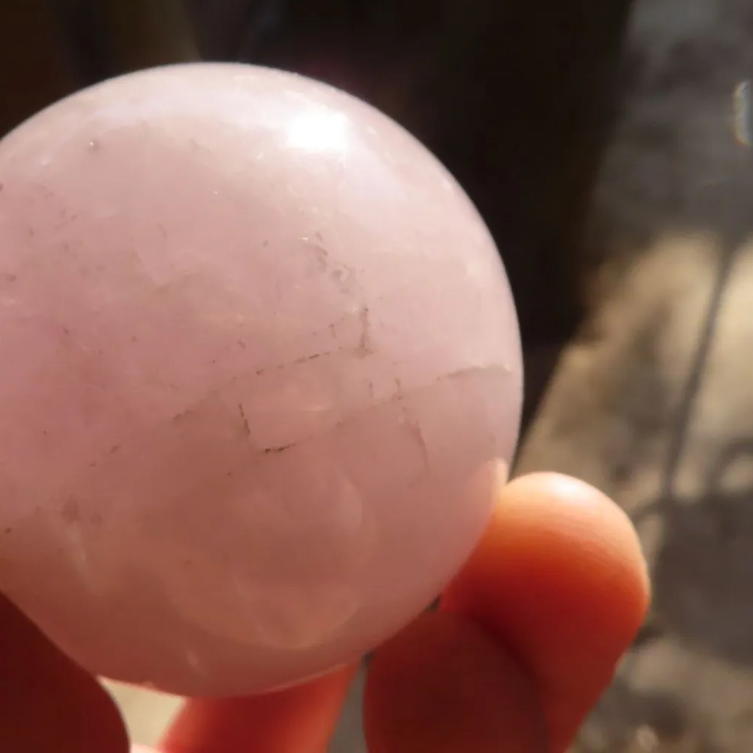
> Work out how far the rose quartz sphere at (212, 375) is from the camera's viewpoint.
About 12.9 cm.
